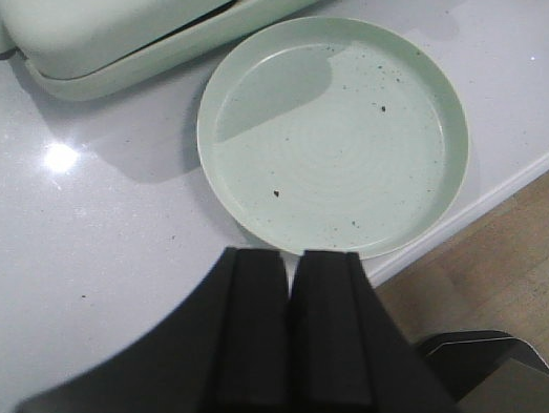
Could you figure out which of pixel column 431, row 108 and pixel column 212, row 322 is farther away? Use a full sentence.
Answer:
Measured from the camera, the farther of pixel column 431, row 108 and pixel column 212, row 322 is pixel column 431, row 108.
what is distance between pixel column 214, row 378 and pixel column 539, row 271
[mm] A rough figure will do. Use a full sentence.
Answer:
Going straight from pixel column 214, row 378 to pixel column 539, row 271 covers 1181 millimeters.
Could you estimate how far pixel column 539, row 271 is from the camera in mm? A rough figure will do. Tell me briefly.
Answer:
The scene depth at pixel column 539, row 271 is 1102 millimeters.
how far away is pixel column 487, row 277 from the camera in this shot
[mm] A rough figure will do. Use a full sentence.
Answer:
Relative to the camera, pixel column 487, row 277 sits at a depth of 1095 millimeters.
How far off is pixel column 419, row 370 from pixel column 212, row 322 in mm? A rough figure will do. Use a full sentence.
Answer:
In the real scene, pixel column 212, row 322 and pixel column 419, row 370 are separated by 33 millimeters, point to point.
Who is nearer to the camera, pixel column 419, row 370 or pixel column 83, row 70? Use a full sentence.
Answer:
For pixel column 419, row 370 versus pixel column 83, row 70, closer to the camera is pixel column 419, row 370.
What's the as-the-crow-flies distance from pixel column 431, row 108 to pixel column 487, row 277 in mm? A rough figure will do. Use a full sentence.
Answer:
The vector from pixel column 431, row 108 to pixel column 487, row 277 has a length of 822 millimeters.
